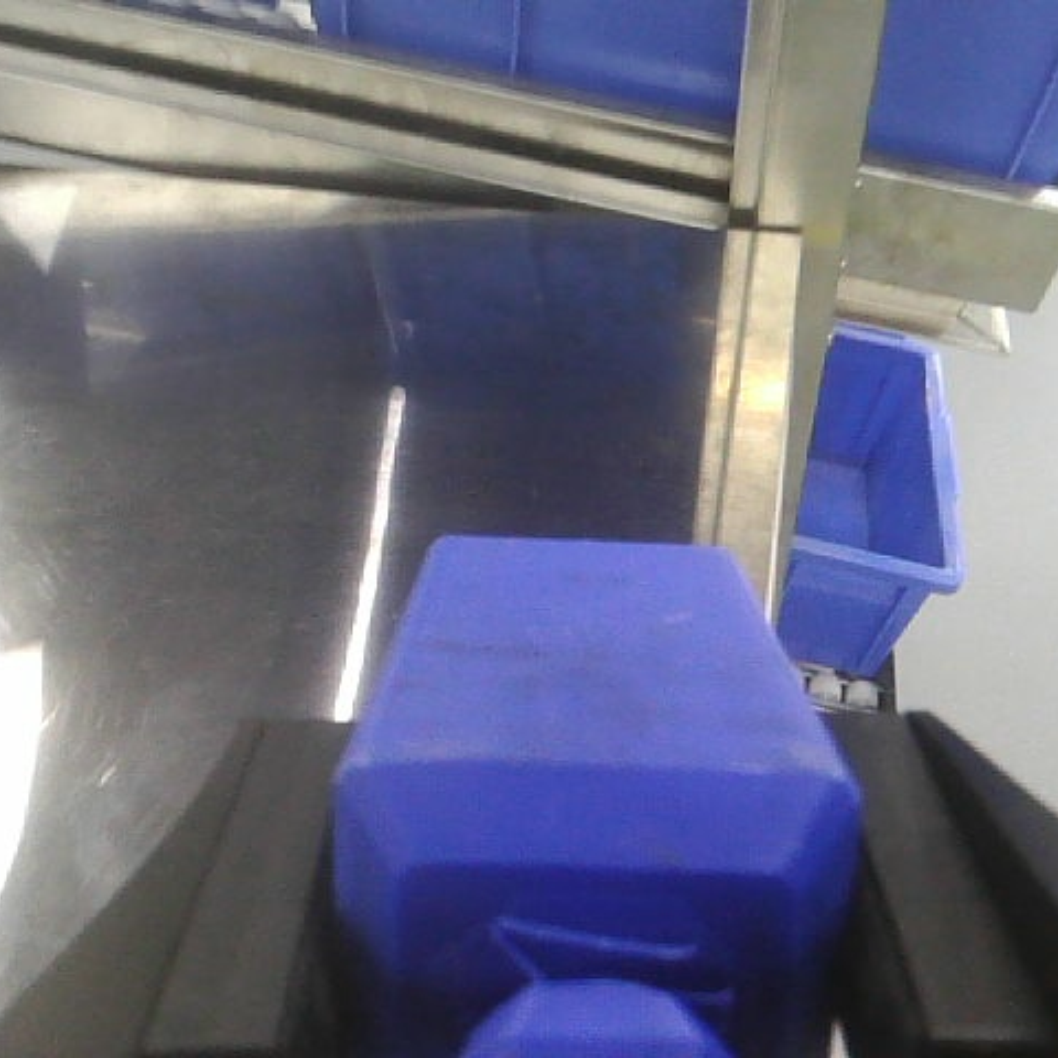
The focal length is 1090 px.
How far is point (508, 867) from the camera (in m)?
0.078
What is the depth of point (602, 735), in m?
0.085
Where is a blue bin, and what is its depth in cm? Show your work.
Pixel: (594, 783)
Edges: (336, 797), (858, 797)
Size in pixels = 858 - 336 = 522 px
Physical size: about 3.9 cm
Depth = focal length * physical size / size in pixels = 1090 * 3.9 / 522 = 8.1 cm
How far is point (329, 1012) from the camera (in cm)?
8.0
